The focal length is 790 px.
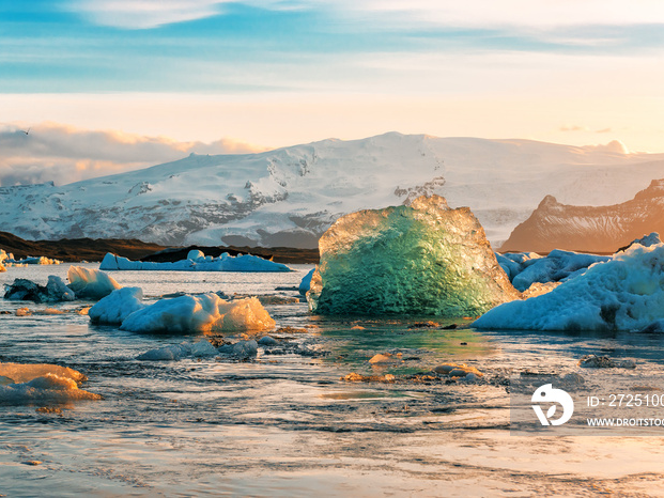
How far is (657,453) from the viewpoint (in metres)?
7.07

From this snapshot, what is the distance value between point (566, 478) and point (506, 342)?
10963 millimetres

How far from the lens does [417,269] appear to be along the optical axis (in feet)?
80.7

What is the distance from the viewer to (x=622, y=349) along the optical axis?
51.1 ft

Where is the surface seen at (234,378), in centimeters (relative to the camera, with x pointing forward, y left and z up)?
(1165, 144, -192)

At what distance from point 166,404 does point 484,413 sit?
3776 millimetres

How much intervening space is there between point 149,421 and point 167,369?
4.35 m

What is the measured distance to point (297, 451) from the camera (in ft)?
23.2

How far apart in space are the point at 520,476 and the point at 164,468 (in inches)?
113

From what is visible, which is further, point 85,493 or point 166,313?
point 166,313

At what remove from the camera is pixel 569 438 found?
7.71 metres

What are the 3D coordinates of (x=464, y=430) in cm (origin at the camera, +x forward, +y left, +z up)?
(800, -135, -185)

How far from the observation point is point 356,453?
22.9ft

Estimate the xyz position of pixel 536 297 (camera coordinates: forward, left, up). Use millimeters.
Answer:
(20814, -5419, -1291)

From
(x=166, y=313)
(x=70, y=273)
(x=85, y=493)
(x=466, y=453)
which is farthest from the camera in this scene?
(x=70, y=273)

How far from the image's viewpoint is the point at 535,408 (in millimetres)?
9192

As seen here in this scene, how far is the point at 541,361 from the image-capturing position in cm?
1370

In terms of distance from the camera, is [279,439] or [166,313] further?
[166,313]

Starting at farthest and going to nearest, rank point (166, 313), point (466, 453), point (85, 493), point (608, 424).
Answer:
point (166, 313)
point (608, 424)
point (466, 453)
point (85, 493)

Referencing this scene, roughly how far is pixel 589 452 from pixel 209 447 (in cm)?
346

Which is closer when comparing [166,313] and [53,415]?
[53,415]

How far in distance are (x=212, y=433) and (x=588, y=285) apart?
1442 cm

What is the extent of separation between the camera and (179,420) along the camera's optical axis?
850 centimetres
